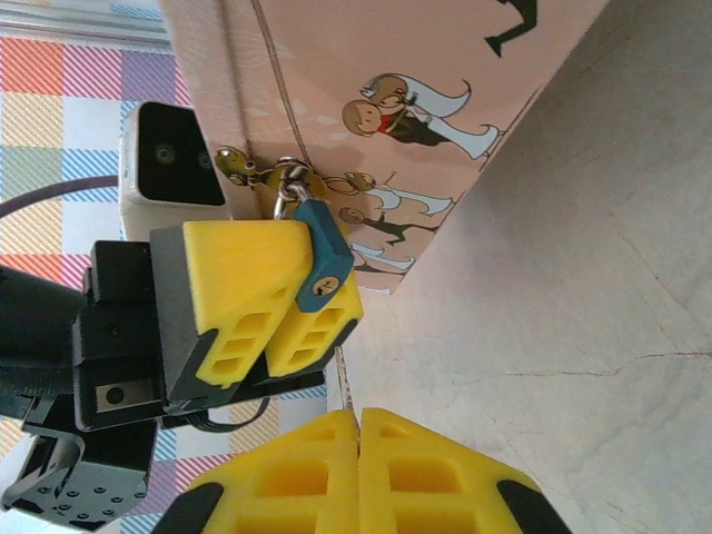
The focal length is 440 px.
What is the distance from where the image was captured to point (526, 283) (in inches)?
8.42

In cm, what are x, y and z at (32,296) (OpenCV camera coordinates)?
(-15.0, 1.3, 20.4)

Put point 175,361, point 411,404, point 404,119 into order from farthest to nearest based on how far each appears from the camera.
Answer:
point 411,404 → point 175,361 → point 404,119

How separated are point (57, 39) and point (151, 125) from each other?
0.74 meters

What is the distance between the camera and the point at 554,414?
0.20 metres

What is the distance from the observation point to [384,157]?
127 mm

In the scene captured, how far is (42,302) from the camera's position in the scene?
0.20 meters

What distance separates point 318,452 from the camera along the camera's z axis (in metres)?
0.07

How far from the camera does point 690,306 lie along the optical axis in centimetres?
13.5

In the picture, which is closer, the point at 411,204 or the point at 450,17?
the point at 450,17

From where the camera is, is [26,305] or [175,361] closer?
[175,361]

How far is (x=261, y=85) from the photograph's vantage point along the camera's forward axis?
0.11m

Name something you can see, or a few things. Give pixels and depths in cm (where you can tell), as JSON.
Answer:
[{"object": "padlock", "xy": [320, 257], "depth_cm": 12.2}, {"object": "tin", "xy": [423, 101], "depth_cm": 10.4}, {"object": "key", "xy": [346, 384]}]

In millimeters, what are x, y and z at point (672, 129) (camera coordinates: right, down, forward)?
(104, -45, 140)

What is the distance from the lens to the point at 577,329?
0.593 feet

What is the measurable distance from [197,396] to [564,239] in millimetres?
160

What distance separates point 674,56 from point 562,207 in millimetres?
66

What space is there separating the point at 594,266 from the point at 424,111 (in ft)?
0.36
